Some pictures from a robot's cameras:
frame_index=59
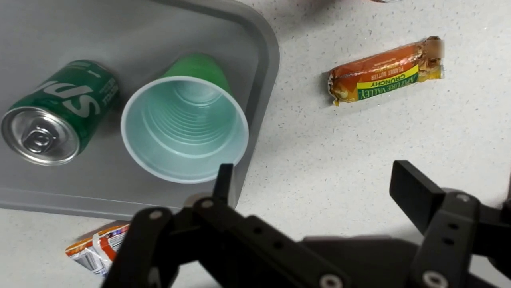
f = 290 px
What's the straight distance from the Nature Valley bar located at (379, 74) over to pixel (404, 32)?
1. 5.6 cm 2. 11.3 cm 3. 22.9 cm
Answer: 1. 5.6 cm
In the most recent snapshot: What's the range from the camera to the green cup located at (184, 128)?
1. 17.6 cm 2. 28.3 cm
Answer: 2. 28.3 cm
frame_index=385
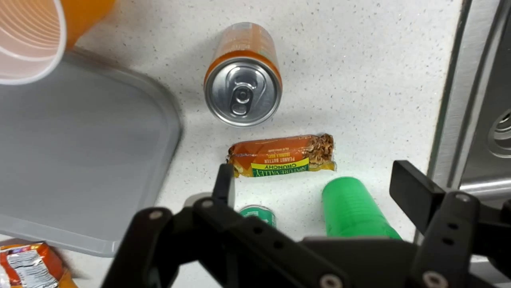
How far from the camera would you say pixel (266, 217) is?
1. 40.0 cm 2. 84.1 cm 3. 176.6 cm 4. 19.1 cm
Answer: 1. 40.0 cm
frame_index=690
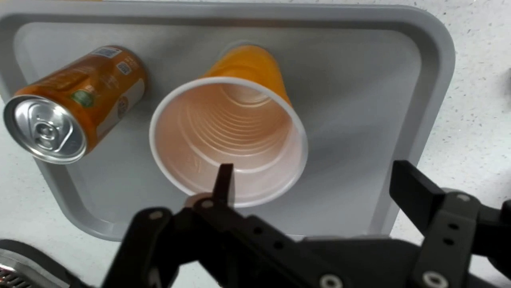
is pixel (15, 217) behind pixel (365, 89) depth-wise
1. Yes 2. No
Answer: 1. Yes
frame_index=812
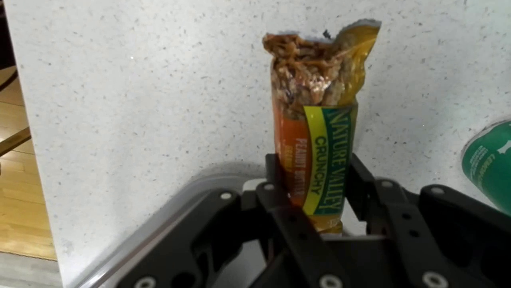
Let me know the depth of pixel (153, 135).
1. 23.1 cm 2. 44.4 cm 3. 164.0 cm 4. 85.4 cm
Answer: 1. 23.1 cm
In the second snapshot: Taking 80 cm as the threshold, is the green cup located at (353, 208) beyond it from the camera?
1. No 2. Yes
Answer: 1. No
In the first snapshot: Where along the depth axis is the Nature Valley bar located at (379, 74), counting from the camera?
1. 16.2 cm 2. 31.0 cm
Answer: 2. 31.0 cm
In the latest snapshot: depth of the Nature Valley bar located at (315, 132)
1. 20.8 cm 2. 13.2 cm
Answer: 2. 13.2 cm
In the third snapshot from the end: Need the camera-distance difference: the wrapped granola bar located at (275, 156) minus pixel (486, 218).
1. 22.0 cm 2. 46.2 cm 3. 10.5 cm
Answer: 1. 22.0 cm
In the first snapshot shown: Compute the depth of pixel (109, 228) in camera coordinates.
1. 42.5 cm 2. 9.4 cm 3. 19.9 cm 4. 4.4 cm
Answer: 1. 42.5 cm
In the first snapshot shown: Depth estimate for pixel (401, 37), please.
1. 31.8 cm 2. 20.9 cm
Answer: 1. 31.8 cm
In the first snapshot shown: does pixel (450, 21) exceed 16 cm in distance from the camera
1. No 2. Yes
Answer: 2. Yes
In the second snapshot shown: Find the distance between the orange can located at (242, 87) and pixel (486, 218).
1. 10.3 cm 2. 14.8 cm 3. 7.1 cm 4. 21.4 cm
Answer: 2. 14.8 cm
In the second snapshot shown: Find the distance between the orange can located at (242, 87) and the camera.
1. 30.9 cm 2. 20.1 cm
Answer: 2. 20.1 cm
